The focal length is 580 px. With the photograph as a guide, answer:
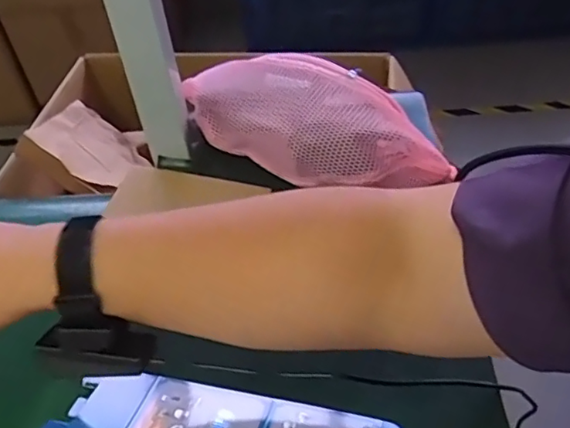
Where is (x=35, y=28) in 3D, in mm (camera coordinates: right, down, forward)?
(-741, -552, 1726)

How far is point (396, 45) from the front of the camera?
2053 millimetres

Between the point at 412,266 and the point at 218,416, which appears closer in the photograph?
the point at 412,266

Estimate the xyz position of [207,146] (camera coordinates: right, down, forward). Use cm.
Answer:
(-8.3, -7.3, 62.2)

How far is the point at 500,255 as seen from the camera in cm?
27.3

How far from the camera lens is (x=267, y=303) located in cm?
34.8

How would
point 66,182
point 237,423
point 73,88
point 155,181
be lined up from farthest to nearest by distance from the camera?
point 73,88, point 66,182, point 155,181, point 237,423

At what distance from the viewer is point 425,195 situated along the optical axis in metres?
0.356

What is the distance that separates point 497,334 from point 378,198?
0.352ft

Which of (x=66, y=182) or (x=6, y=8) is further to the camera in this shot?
(x=6, y=8)

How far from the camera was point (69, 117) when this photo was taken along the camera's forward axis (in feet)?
3.454

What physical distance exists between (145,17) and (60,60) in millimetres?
1457

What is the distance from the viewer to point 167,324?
14.64 inches

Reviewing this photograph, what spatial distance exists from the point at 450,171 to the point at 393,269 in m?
0.238

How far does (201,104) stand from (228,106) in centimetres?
3.3

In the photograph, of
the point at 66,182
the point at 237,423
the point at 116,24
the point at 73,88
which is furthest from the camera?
the point at 73,88

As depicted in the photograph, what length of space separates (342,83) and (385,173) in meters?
0.110

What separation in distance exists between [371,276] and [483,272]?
76mm

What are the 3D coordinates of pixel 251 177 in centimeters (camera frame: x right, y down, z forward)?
(-3.5, -3.9, 61.0)

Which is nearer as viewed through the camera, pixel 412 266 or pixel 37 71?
pixel 412 266

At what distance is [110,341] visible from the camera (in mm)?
363

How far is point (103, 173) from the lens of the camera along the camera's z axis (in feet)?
3.261

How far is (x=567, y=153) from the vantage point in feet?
0.889
